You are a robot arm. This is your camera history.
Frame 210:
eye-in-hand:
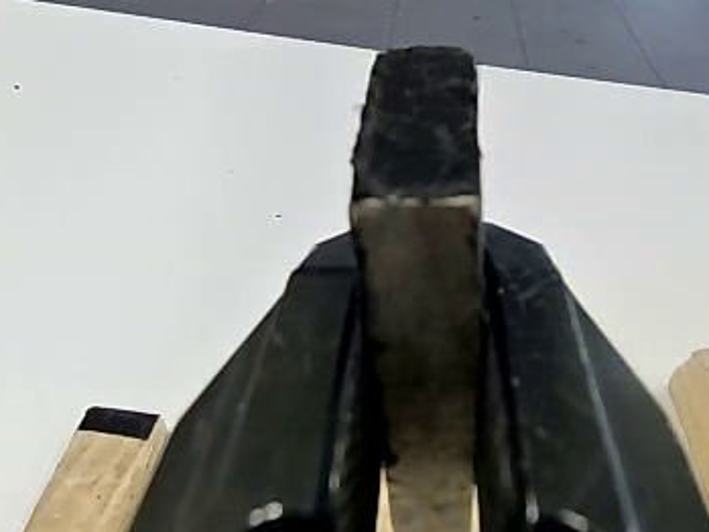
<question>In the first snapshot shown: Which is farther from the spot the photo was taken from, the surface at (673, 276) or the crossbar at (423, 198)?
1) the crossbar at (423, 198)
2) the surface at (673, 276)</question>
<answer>2</answer>
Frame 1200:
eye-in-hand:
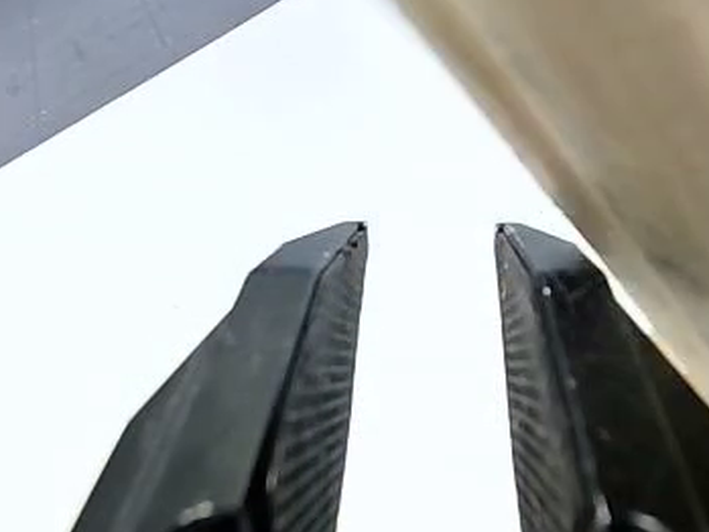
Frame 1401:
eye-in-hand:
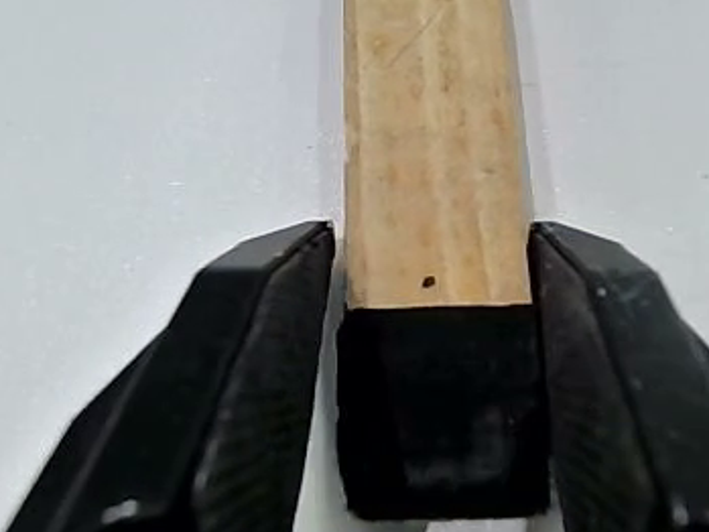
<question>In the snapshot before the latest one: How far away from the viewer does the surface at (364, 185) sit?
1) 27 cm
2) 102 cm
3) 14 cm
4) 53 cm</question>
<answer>1</answer>
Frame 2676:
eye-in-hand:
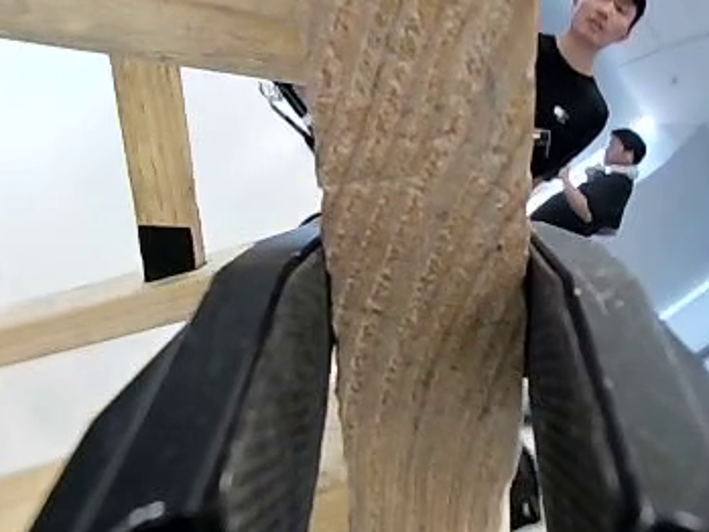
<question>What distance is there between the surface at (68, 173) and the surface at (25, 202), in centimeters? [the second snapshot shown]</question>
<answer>3 cm</answer>
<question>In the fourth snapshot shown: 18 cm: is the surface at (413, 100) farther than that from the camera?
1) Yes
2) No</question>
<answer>2</answer>
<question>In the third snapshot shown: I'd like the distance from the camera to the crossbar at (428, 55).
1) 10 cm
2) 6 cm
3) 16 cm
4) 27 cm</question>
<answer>1</answer>
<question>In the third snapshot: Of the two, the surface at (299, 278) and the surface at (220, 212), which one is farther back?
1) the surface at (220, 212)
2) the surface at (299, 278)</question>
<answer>1</answer>
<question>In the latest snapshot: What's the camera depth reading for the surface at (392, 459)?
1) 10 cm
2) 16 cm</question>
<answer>1</answer>
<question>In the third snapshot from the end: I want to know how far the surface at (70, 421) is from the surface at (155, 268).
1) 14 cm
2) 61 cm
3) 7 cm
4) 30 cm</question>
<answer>3</answer>
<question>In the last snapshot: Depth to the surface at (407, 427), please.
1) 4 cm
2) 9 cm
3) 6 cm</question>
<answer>2</answer>
